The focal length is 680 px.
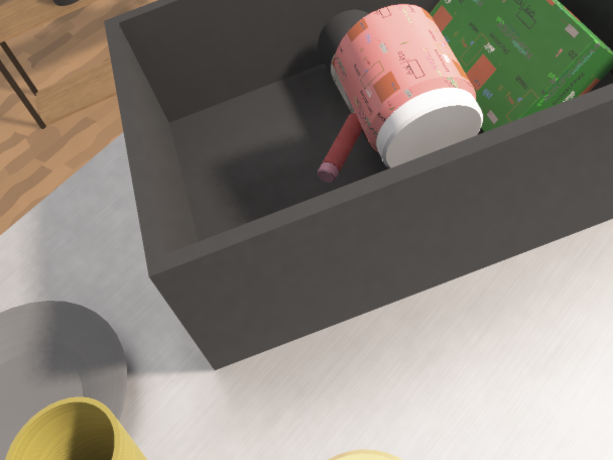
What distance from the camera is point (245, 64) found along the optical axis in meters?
0.651

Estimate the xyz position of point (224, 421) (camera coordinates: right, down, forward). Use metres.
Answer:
(-0.056, 0.131, 0.460)

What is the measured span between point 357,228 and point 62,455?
221 millimetres

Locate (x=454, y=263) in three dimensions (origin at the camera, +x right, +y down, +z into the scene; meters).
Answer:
(0.103, 0.024, 0.476)

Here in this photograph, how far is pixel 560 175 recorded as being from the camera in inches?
17.27

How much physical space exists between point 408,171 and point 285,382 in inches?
6.77

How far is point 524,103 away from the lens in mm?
507

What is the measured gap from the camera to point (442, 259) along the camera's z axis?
0.469 meters

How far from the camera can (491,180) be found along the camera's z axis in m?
0.423

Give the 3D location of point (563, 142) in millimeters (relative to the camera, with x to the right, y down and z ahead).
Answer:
(156, -53, 417)

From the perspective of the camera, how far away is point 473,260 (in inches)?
18.92

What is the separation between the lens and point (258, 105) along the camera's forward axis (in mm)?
659

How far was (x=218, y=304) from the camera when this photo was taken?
17.05 inches

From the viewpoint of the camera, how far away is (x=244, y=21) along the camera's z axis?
0.619m

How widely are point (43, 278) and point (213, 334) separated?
21.0 cm
